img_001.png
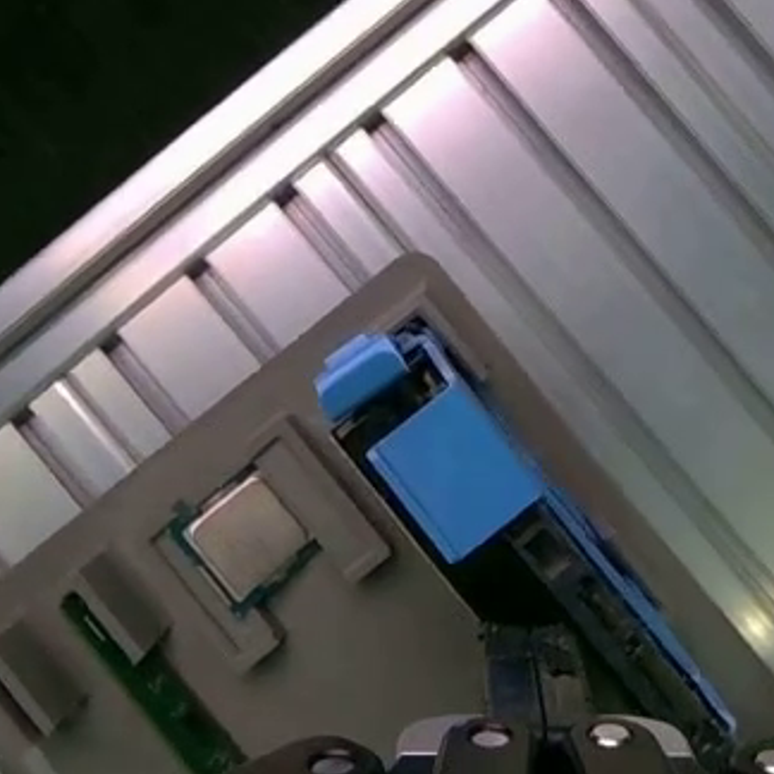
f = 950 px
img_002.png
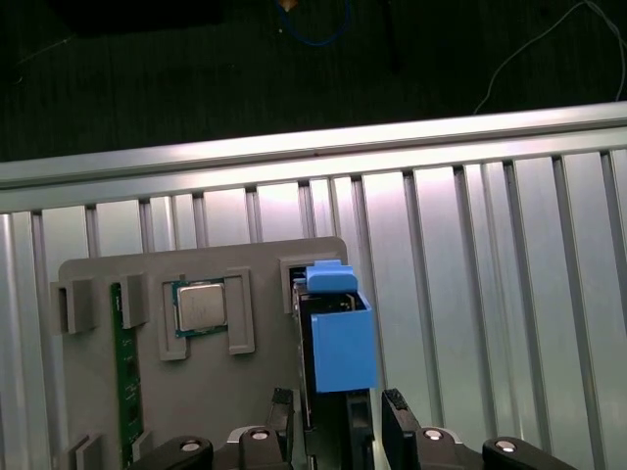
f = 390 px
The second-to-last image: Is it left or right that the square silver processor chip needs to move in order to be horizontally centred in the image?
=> right
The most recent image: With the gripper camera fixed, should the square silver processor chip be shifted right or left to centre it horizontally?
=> right
